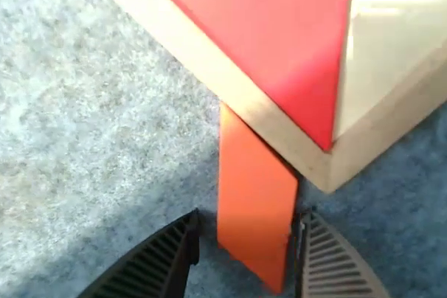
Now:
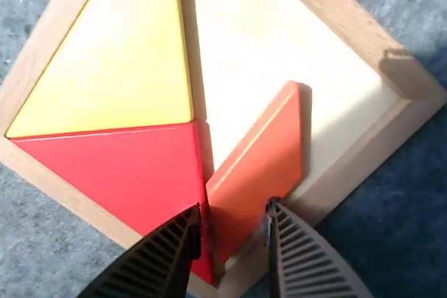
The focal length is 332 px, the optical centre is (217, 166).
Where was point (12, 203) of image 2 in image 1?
[39, 22]
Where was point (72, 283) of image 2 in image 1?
[123, 154]
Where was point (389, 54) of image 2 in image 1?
out of view
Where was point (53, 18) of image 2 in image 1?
out of view
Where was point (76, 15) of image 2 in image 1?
out of view
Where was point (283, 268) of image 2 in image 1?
on the gripper
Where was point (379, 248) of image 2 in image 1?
out of view
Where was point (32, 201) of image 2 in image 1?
[71, 20]
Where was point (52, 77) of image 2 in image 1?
out of view
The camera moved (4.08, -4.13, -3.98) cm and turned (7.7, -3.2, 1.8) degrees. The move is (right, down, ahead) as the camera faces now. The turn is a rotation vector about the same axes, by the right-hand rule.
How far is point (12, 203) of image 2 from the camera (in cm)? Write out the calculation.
Match in image 1: (39, 22)
Lens distortion: small
Without the rotation = (39, 22) rotated by (-7.7, 3.2, -1.8) degrees = (66, 80)
Shift in y = 80 - 203 = -123 px
Pixels from centre = 80 - 166 = -86 px
Depth = (focal length * move down - pixels from centre * move ahead) / shift = (332 * (-4.13) - (-86) * (-3.98)) / (-123) = (-1371.16 - 342.28) / (-123) = -1713.44 / (-123) = 13.9 cm
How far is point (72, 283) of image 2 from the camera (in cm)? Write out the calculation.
Match in image 1: (123, 154)
Lens distortion: small
Without the rotation = (123, 154) rotated by (-7.7, 3.2, -1.8) degrees = (143, 201)
Shift in y = 201 - 283 = -82 px
Pixels from centre = 201 - 166 = 35 px
Depth = (focal length * move down - pixels from centre * move ahead) / shift = (332 * (-4.13) - 35 * (-3.98)) / (-82) = (-1371.16 - (-139.3)) / (-82) = -1231.86 / (-82) = 15.0 cm
